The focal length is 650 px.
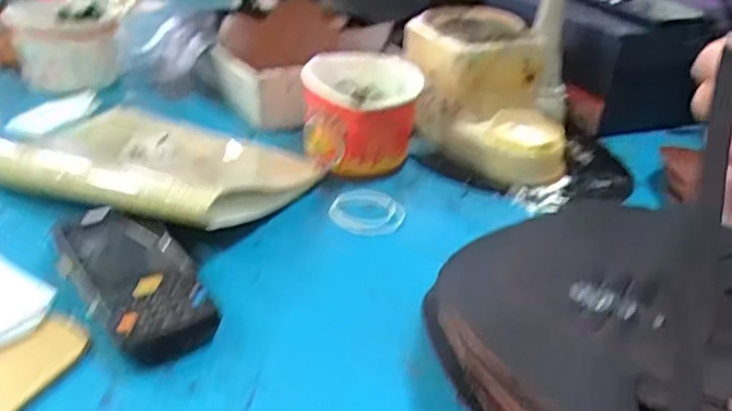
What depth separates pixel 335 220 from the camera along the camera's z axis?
53.9 cm

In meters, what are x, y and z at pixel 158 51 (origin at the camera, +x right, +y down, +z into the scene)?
(-0.264, -0.196, 0.831)

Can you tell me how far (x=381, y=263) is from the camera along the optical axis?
49.7cm

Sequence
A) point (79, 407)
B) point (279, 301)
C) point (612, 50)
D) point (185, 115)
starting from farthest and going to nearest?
point (185, 115), point (612, 50), point (279, 301), point (79, 407)

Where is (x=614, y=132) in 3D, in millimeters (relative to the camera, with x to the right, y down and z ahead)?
(264, -77, 693)

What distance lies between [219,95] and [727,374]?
2.086 ft

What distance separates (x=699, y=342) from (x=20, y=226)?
45.8 cm

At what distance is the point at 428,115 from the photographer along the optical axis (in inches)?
25.59

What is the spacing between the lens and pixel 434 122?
0.653m

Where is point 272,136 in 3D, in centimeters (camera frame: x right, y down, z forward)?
(-9.6, -7.1, 66.9)

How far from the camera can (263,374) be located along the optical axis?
0.396 meters

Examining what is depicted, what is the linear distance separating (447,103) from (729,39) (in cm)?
35.6

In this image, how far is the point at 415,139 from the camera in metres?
0.677

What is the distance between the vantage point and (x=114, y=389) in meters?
0.377

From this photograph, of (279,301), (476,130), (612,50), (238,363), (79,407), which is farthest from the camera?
(612,50)

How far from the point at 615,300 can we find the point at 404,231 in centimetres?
20.8

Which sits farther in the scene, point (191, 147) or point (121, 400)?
point (191, 147)

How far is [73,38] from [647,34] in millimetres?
603

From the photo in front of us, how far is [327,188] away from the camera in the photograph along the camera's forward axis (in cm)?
57.6

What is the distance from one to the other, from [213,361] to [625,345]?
0.777 feet

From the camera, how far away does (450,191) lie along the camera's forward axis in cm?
58.6

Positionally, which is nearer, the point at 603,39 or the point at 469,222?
the point at 469,222

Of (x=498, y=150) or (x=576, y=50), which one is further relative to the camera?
(x=576, y=50)
